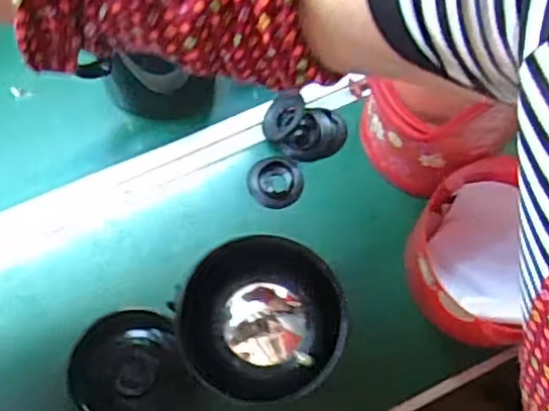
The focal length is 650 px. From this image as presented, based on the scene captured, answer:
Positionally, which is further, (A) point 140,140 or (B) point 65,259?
(A) point 140,140

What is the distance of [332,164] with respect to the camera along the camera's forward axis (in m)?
0.764

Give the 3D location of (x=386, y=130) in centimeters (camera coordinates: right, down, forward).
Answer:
(11.4, -7.7, 67.1)

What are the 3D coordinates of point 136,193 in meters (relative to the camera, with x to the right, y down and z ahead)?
(-0.154, -0.014, 0.736)

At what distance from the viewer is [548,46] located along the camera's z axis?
27.5cm

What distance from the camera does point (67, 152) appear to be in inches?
30.72

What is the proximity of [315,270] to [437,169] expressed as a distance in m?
0.215

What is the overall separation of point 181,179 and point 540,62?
514 mm

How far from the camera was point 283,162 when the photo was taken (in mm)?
750

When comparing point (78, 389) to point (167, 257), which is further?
point (167, 257)

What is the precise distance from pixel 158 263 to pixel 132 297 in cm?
4.9

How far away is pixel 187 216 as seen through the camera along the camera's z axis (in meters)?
0.748

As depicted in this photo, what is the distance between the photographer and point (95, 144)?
782 mm

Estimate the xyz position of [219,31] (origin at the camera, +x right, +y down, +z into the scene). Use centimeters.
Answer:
(-3.3, -10.6, 40.1)

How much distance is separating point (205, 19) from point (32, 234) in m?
0.413

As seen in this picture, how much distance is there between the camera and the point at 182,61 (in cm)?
42.8

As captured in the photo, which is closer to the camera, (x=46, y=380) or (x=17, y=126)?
(x=46, y=380)

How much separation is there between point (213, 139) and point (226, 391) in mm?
341

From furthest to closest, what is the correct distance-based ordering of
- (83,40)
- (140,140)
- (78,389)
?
(140,140) > (78,389) > (83,40)

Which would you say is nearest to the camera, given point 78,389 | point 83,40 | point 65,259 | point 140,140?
point 83,40

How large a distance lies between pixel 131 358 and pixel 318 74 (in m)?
0.384

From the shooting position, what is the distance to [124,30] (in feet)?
1.367

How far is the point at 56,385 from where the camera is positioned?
652 millimetres
